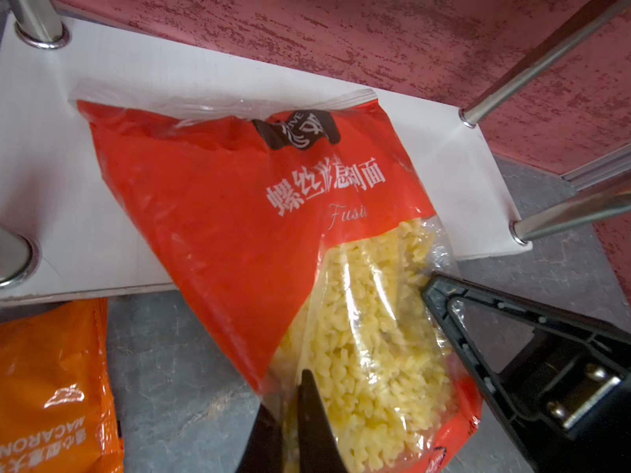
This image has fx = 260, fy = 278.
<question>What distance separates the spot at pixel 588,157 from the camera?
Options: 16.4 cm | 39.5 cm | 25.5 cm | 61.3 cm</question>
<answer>61.3 cm</answer>
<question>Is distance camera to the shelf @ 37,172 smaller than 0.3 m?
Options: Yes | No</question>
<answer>Yes</answer>
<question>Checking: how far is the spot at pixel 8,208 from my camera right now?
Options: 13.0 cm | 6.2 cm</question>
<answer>13.0 cm</answer>
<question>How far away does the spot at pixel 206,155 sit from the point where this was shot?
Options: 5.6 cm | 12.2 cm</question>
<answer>12.2 cm</answer>
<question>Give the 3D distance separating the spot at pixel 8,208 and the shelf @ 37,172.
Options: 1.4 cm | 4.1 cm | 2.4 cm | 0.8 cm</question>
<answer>2.4 cm</answer>
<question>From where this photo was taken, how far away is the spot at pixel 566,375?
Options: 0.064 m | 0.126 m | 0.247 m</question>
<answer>0.126 m</answer>
